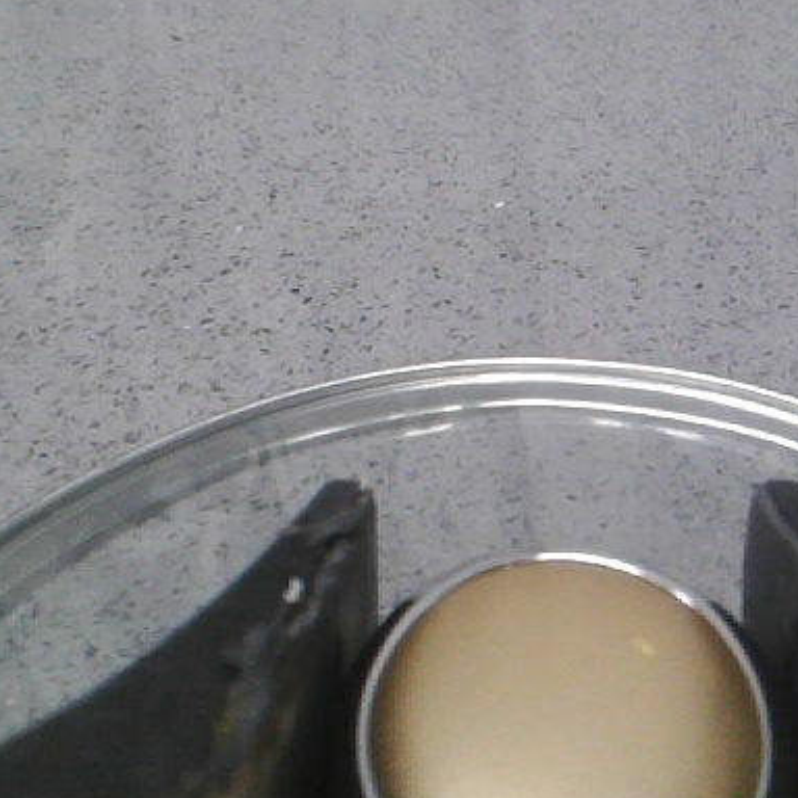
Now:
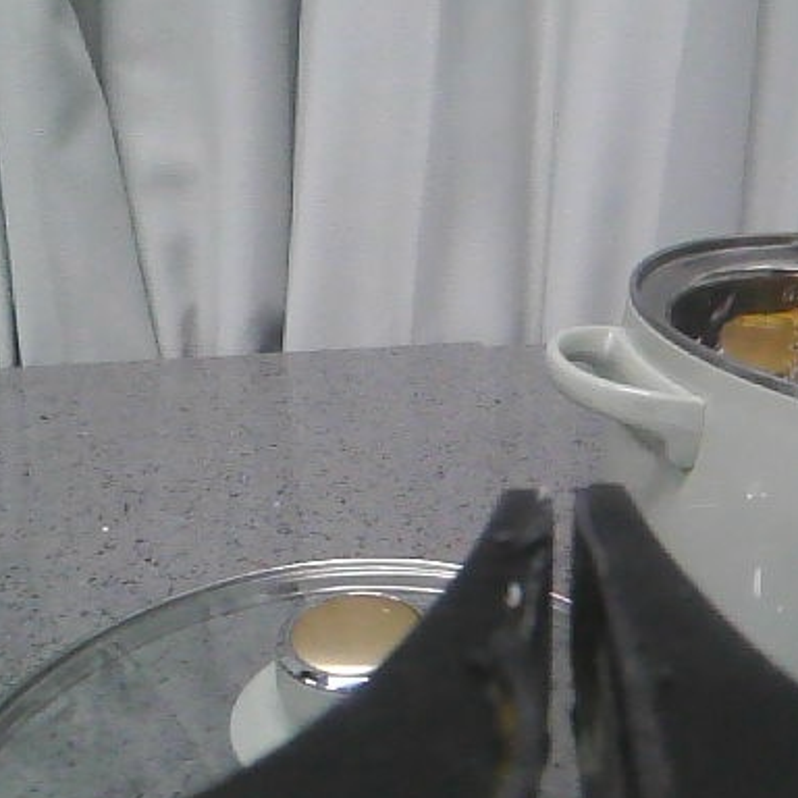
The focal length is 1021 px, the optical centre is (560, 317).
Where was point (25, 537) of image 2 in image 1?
[120, 234]
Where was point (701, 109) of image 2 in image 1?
out of view
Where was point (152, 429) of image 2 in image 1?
[323, 65]
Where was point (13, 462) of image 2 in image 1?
[124, 106]
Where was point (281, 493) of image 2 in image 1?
[507, 185]
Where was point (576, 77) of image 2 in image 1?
out of view
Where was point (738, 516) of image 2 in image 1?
out of view
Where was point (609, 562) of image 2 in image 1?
on the gripper
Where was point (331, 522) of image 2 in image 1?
[584, 244]
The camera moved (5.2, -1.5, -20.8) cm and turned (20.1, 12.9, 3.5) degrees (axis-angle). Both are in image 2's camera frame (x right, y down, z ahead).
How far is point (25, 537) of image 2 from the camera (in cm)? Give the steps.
In image 1: (120, 234)
Lens distortion: small
Without the rotation = (120, 234) rotated by (-20.1, -12.9, -3.5) degrees = (-210, 656)
Parallax in x = -210 - 25 = -235 px
Pixels from centre = -210 - 560 = -770 px
Depth = (focal length * move right - pixels from centre * move ahead) / parallax = (1021 * 5.2 - (-770) * (-20.8)) / (-235) = (5309.2 - 16016) / (-235) = -10706.8 / (-235) = 45.6 cm
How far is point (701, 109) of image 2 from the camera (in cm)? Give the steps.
In image 1: out of view, so can't triangulate
Estimated depth ≈ 69.5 cm
